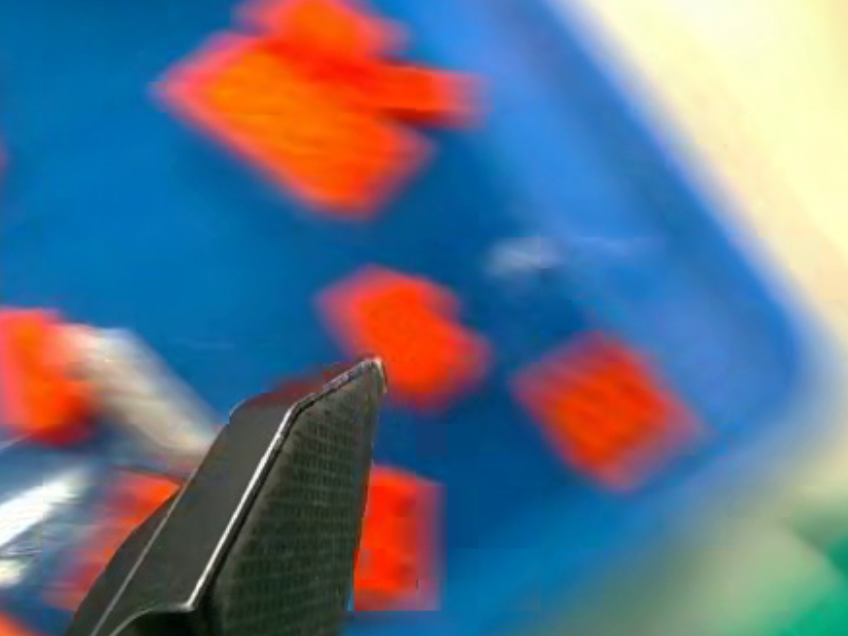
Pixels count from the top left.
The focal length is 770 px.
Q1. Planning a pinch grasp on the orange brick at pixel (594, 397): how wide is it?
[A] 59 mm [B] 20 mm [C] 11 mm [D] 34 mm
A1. D

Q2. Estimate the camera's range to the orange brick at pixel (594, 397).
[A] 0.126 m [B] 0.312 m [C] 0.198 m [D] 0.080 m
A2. C

